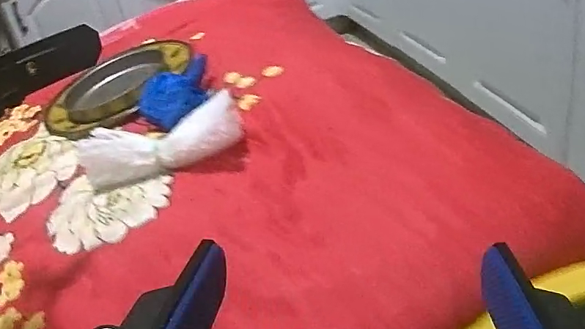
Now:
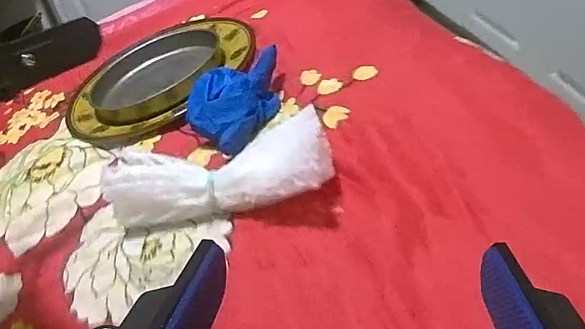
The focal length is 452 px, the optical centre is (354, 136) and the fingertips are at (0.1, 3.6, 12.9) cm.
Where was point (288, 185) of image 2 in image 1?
[209, 141]
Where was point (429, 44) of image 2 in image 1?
[323, 47]
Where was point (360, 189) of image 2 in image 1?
[262, 146]
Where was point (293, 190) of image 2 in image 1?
[214, 147]
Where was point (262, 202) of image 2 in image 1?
[192, 157]
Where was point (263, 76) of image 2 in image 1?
[196, 77]
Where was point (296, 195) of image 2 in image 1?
[216, 151]
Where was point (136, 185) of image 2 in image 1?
[103, 151]
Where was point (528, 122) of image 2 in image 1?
[388, 92]
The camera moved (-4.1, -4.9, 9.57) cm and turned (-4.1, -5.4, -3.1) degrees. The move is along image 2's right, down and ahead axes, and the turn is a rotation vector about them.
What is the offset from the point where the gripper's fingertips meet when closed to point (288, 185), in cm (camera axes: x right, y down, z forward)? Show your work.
Same point in image 1: (209, 141)
Lens distortion: small
Without the rotation = (209, 141) rotated by (4.1, 5.4, 3.1) degrees = (255, 102)
Shift in y = 102 - 185 = -83 px
Pixels from centre = 102 - 136 = -34 px
Depth = (focal length · move down - pixels from centre · move ahead) / shift = (452 · (-4.9) - (-34) · 9.57) / (-83) = (-2214.8 - (-325.38)) / (-83) = -1889.42 / (-83) = 22.8 cm
Right of the camera = (x - centre x) · depth / focal length = (288 - 354) · 22.8 / 452 = -3.3 cm
Down from the camera = (y - centre y) · depth / focal length = (185 - 136) · 22.8 / 452 = 2.5 cm
From the fingertips = (right, down, depth) - fingertips = (-3.3, 2.5, 22.8) - (0.1, 3.6, 12.9) = (-3.4, -1.1, 9.9) cm
Is that point where the fingertips would close? no
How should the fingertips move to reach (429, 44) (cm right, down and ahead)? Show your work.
Same point in image 1: (323, 47)
Lens distortion: small
Without the rotation = (323, 47) rotated by (4.1, 5.4, 3.1) degrees = (371, 13)
Shift in x = 371 - 429 = -58 px
Pixels from centre = 371 - 354 = 17 px
Depth = (focal length · move right - pixels from centre · move ahead) / shift = (452 · (-4.1) - 17 · 9.57) / (-58) = (-1853.2 - 162.69) / (-58) = -2015.89 / (-58) = 34.8 cm
Right of the camera ≈ 6.0 cm
Down from the camera ≈ -7.3 cm
From the fingertips = (right, down, depth) - fingertips = (6.0, -7.3, 34.8) - (0.1, 3.6, 12.9) = (5.9, -10.9, 21.9) cm
Is that point where the fingertips would close? no
